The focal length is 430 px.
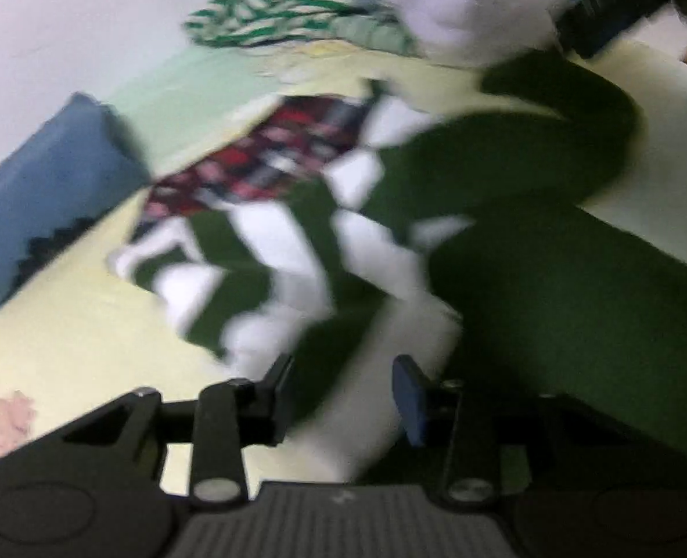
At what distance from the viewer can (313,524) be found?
0.052 meters

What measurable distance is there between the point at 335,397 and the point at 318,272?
0.206 feet

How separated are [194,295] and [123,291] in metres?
0.085

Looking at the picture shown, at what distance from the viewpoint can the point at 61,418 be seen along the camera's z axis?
0.666 feet

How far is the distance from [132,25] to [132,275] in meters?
0.368

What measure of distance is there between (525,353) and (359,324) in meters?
0.067

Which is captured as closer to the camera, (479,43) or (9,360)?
(9,360)

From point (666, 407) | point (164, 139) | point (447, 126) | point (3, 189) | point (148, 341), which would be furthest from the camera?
point (164, 139)

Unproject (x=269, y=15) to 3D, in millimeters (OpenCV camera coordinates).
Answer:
(-81, -284, 402)

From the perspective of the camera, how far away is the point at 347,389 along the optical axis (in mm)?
165

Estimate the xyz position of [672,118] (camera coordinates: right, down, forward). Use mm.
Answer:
(256, -121, 246)

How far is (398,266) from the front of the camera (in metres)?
0.185

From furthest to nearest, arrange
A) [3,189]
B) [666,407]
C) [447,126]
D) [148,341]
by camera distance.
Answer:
[3,189], [148,341], [447,126], [666,407]

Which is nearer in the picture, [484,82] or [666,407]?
[666,407]

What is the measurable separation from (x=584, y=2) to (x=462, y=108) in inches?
5.12

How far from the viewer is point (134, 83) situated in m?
0.442

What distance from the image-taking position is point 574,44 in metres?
0.204

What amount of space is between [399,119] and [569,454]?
22.0cm

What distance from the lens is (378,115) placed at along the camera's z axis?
0.245 metres

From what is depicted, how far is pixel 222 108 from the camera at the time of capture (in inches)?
14.27

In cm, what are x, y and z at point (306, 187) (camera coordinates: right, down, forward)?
(-2.0, -5.0, 23.2)

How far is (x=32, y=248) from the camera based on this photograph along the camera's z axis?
260 mm

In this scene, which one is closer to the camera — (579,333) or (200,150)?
(579,333)
